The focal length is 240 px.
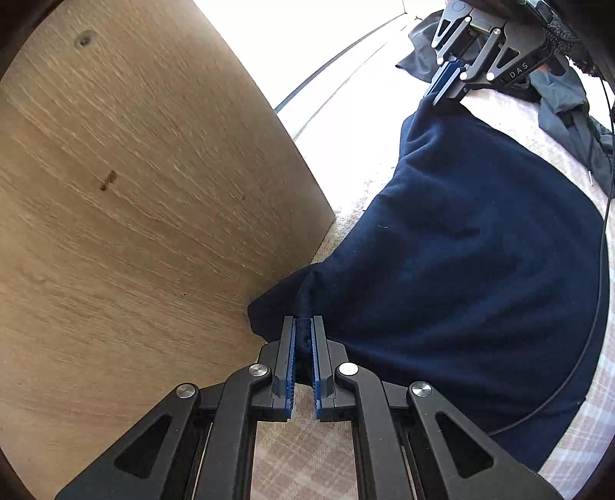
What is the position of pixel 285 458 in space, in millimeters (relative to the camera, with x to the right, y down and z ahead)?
(-16, 163, 140)

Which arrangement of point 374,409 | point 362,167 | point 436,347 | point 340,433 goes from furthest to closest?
point 362,167 > point 340,433 > point 436,347 > point 374,409

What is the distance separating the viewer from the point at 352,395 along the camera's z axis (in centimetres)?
6.0

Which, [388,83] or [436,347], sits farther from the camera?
[388,83]

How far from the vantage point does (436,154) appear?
0.469ft

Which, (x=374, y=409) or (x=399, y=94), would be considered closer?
(x=374, y=409)

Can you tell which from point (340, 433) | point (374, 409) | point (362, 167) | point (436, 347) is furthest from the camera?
point (362, 167)

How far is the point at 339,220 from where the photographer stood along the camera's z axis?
20.1 cm

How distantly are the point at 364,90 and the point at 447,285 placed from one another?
296 mm

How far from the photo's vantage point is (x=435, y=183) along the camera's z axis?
0.444ft

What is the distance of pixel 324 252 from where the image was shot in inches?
7.53

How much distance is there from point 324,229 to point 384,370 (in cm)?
11.8

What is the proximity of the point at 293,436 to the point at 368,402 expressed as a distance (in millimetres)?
140

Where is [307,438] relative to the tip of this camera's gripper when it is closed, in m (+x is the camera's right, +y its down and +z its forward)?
(0.002, 0.104, 0.013)

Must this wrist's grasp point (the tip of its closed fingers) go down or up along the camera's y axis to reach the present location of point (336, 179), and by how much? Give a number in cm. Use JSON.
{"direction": "up", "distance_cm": 11.1}

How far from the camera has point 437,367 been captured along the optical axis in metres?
0.109

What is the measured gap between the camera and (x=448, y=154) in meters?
0.141

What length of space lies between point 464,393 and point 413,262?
0.295 ft

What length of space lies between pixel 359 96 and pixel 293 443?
0.397 meters

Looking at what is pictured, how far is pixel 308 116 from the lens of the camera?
26.2cm

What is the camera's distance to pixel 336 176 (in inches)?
8.69

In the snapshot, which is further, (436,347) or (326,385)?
(436,347)

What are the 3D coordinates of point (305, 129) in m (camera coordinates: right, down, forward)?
(0.000, -0.158, 0.261)

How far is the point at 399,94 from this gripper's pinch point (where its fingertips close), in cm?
31.4

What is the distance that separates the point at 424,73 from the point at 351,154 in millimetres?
228

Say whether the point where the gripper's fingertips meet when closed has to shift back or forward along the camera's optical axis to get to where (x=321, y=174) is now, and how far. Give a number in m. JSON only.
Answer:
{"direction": "forward", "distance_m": 0.096}

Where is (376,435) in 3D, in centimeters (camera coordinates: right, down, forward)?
(1.7, 4.1, 4.2)
